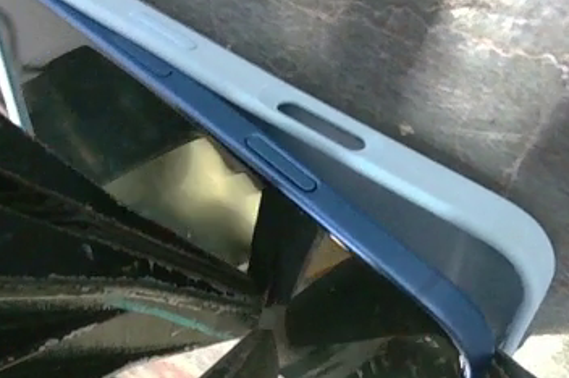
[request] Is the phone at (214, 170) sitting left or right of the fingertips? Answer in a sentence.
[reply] For the phone at (214, 170), it's left.
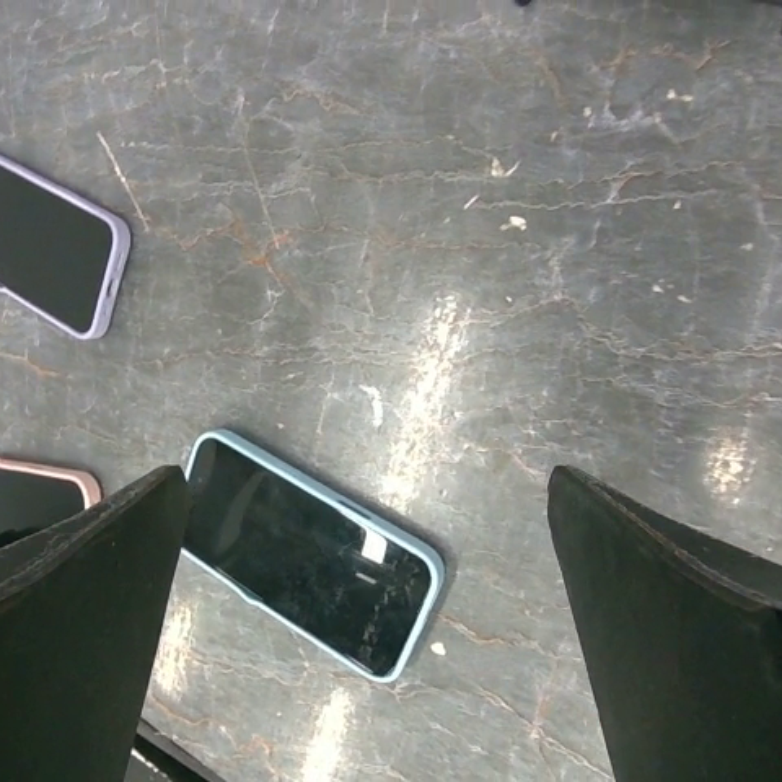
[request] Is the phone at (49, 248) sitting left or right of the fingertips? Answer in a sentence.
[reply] For the phone at (49, 248), it's left.
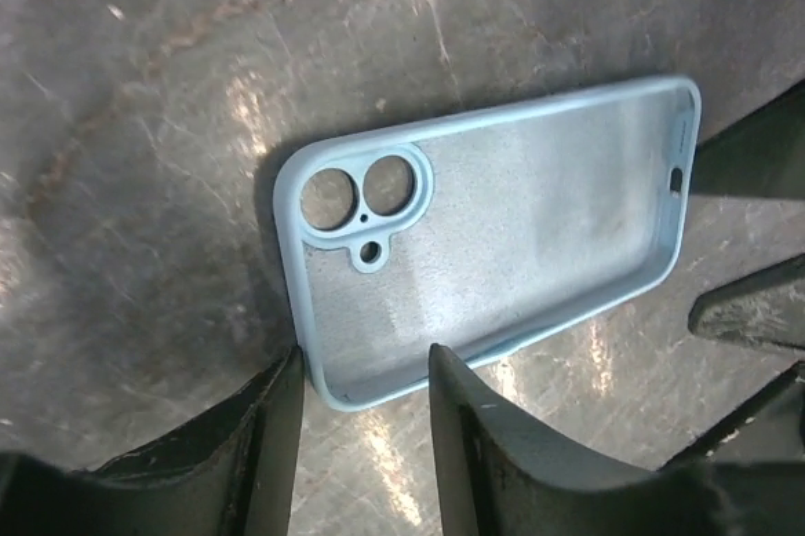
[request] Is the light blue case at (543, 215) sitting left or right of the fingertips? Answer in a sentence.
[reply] For the light blue case at (543, 215), it's right.
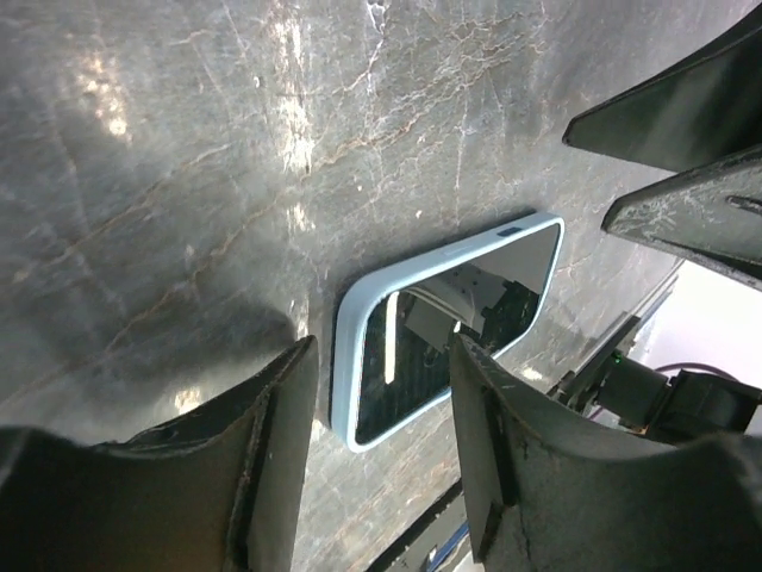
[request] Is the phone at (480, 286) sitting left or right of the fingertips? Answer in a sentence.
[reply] For the phone at (480, 286), it's right.
